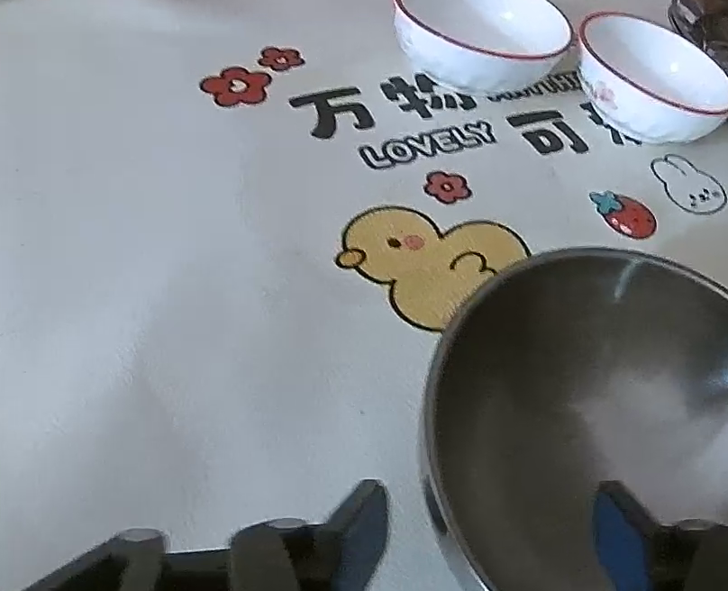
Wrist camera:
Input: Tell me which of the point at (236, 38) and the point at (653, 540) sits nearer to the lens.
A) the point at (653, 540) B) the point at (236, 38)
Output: A)
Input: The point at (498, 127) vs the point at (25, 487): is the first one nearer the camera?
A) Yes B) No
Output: B)
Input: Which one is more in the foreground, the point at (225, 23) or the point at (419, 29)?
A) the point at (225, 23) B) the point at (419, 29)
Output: B)
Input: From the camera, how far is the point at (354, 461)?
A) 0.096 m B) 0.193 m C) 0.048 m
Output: B)
